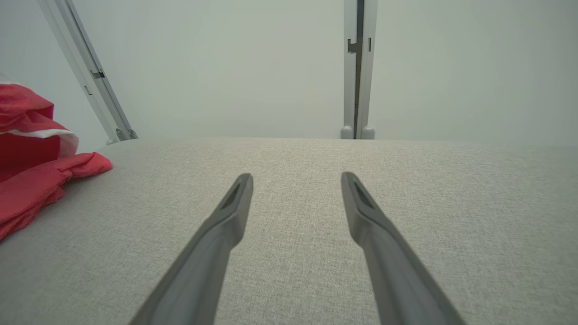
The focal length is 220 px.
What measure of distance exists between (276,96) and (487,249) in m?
0.688

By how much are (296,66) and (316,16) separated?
0.144 m

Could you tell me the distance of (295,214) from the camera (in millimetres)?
244

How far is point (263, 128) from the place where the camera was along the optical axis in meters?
0.846

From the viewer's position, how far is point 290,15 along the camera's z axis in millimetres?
633

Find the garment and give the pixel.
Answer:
(31, 180)

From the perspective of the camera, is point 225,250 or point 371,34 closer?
point 225,250

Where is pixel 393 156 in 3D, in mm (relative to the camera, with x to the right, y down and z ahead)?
(154, -8, 329)

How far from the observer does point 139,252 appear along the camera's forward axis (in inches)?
8.95

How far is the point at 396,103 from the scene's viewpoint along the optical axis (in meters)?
0.673

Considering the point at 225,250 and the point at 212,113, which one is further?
the point at 212,113

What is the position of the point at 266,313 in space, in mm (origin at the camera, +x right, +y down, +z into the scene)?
(-17, 114, 166)

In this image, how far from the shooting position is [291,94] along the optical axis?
75.0cm

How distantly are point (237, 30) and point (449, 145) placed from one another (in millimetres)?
661

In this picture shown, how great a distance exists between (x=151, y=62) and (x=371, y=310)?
39.53 inches

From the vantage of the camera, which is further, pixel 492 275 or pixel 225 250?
pixel 492 275

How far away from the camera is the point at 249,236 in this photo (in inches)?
8.92

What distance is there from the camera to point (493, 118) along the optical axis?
0.618 metres
